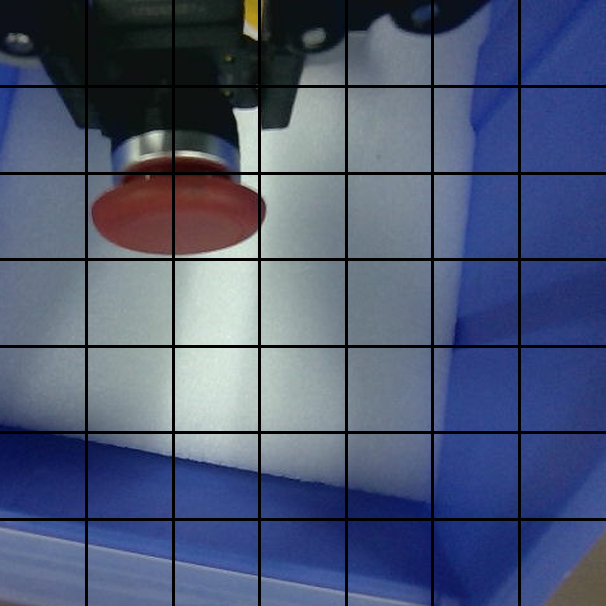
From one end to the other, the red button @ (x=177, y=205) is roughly 4.0 cm.
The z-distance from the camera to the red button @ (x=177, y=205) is 12.9 cm.
